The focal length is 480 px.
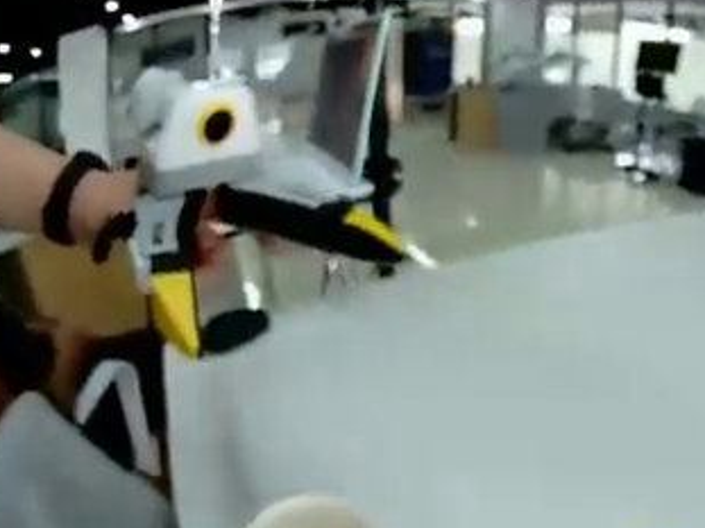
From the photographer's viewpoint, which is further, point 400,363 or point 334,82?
point 334,82

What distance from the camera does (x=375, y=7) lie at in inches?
25.60

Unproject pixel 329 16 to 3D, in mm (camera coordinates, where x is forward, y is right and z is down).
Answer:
(5523, -481, -3084)

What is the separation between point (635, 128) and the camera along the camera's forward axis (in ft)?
14.876

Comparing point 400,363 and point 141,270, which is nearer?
point 141,270

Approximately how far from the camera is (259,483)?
38.8cm

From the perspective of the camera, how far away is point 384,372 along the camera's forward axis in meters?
0.514

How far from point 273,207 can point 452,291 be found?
0.412 m

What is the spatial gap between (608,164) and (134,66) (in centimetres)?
582.8

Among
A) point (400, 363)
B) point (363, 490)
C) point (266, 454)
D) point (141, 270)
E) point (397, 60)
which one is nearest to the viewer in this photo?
point (141, 270)

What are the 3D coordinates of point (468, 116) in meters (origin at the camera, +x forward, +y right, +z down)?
(5.042, 1.182, -1.645)

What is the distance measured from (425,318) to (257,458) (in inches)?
11.35

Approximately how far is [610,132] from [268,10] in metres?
4.367

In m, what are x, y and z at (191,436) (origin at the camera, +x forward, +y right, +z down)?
(0.459, -0.175, 0.166)

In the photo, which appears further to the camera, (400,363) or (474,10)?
(474,10)

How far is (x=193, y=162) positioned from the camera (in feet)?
0.932

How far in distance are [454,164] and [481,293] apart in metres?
4.530

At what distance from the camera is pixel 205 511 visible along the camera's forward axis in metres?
0.366

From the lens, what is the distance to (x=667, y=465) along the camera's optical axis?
32.0cm

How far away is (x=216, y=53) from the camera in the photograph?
5487mm

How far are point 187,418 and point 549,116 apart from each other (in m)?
5.185

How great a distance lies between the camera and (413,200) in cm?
402.7

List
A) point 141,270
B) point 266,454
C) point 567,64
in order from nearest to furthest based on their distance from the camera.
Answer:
point 141,270 → point 266,454 → point 567,64
